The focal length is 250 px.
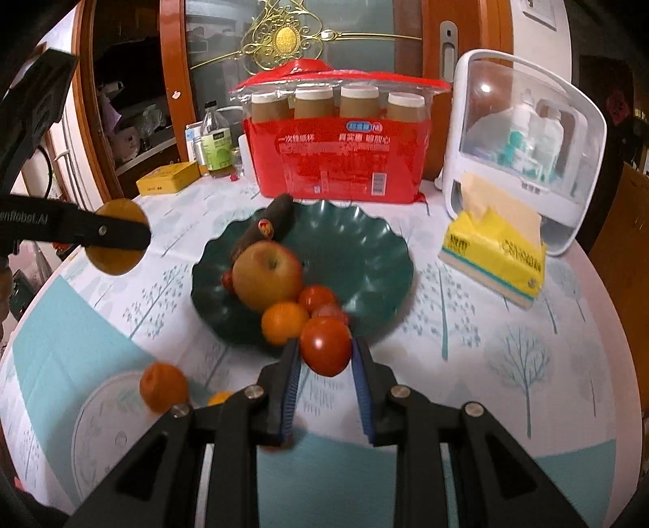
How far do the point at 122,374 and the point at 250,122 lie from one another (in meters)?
0.376

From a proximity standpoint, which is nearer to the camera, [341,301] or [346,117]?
[341,301]

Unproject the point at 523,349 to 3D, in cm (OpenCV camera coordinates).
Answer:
(20.6, 7.3, 18.8)

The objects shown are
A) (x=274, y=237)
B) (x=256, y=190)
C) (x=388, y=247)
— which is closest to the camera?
(x=388, y=247)

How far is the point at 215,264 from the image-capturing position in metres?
0.275

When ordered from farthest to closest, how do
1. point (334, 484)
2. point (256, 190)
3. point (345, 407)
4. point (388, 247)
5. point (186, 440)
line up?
point (256, 190) → point (388, 247) → point (345, 407) → point (334, 484) → point (186, 440)

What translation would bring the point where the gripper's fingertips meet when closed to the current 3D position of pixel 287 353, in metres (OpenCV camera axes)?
(-0.017, -0.005, -0.028)

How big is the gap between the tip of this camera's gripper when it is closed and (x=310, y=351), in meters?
0.024

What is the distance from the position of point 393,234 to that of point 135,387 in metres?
0.334

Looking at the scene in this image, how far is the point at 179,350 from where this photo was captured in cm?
21.0

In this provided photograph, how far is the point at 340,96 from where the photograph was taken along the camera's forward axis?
0.283m

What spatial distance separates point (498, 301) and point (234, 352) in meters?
0.288

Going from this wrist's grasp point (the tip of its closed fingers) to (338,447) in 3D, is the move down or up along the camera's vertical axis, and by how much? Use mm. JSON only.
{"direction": "down", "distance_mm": 86}

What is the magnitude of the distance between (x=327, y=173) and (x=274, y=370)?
34.0 centimetres

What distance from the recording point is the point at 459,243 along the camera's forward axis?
0.256 m

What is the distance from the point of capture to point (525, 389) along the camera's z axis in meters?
0.158

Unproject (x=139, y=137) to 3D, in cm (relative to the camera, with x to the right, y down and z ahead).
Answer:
(-114.8, -87.2, 101.5)

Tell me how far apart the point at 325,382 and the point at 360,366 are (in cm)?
10.8

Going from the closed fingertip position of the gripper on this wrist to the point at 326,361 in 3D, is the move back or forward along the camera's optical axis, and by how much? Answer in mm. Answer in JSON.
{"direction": "back", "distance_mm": 25}

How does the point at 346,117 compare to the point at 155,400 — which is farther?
the point at 346,117

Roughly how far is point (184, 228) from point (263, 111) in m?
0.235

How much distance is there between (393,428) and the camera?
63mm

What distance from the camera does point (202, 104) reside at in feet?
1.673

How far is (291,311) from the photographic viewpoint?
0.187m

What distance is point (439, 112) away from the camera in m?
0.372

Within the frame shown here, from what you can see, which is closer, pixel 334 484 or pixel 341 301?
pixel 334 484

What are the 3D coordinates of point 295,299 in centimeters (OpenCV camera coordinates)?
(-2.6, 1.8, 21.5)
